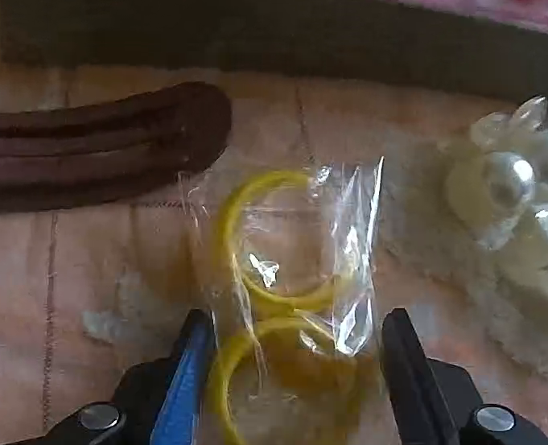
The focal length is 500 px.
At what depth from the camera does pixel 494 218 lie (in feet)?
0.453

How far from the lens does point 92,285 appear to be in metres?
0.121

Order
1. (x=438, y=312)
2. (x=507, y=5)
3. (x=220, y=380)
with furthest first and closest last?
(x=507, y=5)
(x=438, y=312)
(x=220, y=380)

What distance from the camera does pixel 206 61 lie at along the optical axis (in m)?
0.153

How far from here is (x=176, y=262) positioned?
128 mm

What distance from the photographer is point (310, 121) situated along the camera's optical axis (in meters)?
0.154

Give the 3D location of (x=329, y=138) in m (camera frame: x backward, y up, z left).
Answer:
(-0.153, 0.026, -0.017)

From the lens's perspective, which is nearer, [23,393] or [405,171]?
[23,393]

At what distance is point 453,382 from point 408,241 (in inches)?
2.47

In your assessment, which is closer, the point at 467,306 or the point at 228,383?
the point at 228,383

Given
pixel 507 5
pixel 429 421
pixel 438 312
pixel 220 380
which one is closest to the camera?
pixel 429 421

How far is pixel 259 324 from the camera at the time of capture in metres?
0.108

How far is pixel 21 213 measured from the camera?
0.126 m

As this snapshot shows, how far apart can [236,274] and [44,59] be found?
0.099 meters

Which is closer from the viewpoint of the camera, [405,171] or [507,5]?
[405,171]

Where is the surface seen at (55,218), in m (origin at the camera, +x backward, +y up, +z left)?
(-0.127, 0.001, 0.060)

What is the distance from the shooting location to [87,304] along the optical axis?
0.391 feet

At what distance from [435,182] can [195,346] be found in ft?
0.310

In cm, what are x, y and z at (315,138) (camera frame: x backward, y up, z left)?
(-15.2, 2.6, -1.3)

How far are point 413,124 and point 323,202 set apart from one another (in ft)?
0.190

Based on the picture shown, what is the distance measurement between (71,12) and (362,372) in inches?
5.03

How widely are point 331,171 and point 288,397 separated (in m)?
0.063

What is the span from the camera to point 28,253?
0.121m
